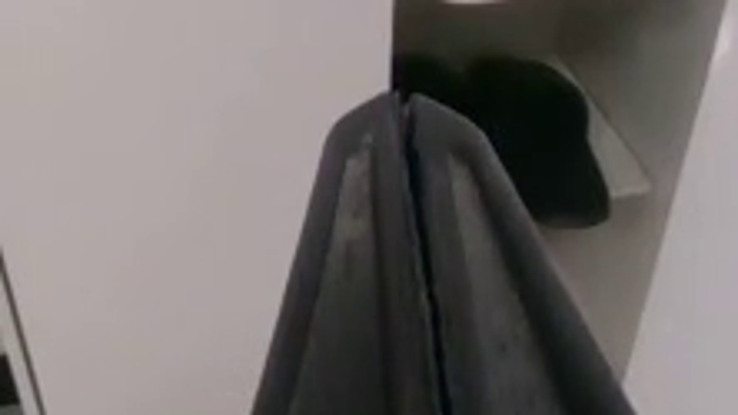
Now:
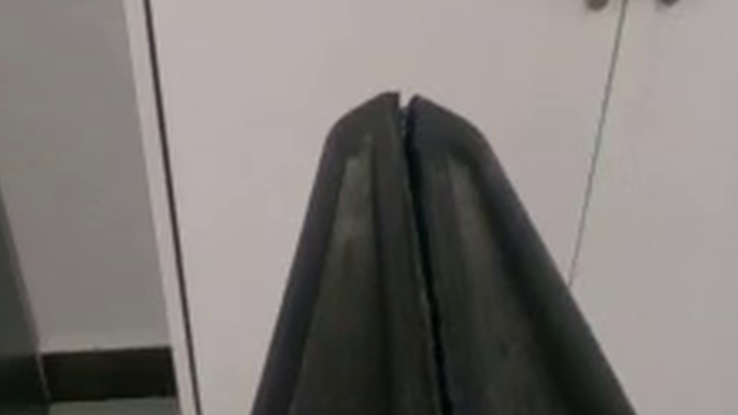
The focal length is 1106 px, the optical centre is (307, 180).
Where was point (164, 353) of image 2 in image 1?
[4, 360]
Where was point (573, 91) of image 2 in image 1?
[361, 51]
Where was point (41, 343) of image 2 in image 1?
out of view
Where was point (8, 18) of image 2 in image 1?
out of view
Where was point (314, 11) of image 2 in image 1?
out of view
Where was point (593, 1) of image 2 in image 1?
out of view
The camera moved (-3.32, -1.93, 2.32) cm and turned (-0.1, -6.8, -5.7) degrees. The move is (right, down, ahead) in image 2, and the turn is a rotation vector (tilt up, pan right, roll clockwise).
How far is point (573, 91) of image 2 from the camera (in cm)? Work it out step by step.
Same point in image 1: (361, 51)
Lens distortion: small
With the camera's turn undone = (361, 51) rotated by (0.1, 6.8, 5.7) degrees = (507, 60)
Disparity in x = 507 - 573 = -66 px
Pixels from centre = 507 - 307 = 200 px
Depth = (focal length * move right - pixels from centre * move ahead) / disparity = (1106 * (-3.32) - 200 * 2.32) / (-66) = (-3671.92 - 464) / (-66) = -4135.92 / (-66) = 62.7 cm
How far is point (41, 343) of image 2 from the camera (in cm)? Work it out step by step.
Same point in image 1: out of view, so can't triangulate
Depth by eye ~ 115.2 cm
